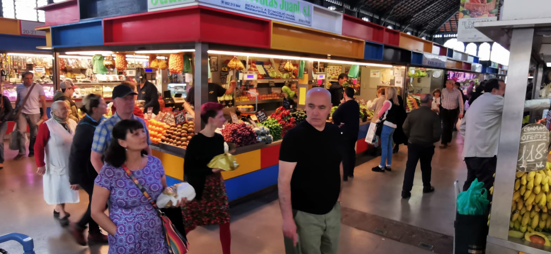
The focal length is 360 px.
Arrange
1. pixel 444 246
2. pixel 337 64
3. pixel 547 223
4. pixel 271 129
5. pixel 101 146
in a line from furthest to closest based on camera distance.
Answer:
pixel 337 64, pixel 271 129, pixel 444 246, pixel 101 146, pixel 547 223

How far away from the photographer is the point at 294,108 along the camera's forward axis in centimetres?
992

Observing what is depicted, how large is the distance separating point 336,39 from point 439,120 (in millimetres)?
2755

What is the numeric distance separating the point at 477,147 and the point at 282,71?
18.0ft

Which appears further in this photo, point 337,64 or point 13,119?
point 337,64

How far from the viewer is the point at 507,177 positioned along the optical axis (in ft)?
7.92

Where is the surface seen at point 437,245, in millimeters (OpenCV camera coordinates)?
(2024, 1479, 4411)

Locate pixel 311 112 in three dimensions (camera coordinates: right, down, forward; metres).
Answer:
(0.28, -0.11, 2.71)

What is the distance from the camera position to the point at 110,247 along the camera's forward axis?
2.60 m

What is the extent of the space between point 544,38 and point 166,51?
17.7 feet

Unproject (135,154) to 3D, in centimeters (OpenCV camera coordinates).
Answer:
(-101, 20, 260)

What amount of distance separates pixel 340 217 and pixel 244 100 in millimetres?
6131

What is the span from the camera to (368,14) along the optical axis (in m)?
25.6

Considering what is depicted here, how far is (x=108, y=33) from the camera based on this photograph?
5959 millimetres

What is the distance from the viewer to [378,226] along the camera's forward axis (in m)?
4.92

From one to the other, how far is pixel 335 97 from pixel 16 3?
1318 centimetres

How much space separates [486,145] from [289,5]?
3721 mm

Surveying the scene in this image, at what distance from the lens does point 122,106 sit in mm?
3653

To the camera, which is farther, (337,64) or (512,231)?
(337,64)

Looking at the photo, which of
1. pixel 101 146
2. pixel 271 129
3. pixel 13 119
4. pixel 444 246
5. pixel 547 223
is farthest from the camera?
pixel 13 119

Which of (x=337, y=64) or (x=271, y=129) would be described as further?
(x=337, y=64)

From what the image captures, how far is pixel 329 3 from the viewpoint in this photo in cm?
2182

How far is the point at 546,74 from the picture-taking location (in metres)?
4.85
